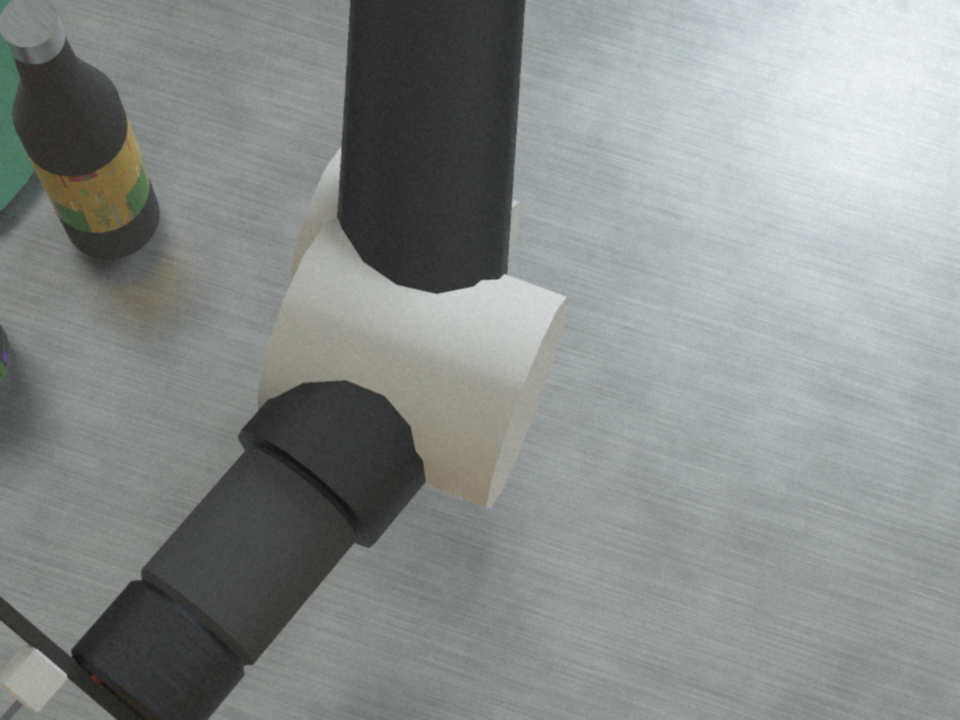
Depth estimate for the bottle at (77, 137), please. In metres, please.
0.990 m.
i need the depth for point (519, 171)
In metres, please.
1.152 m.
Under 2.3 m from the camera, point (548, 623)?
Yes.
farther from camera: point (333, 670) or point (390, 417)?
Point (333, 670).
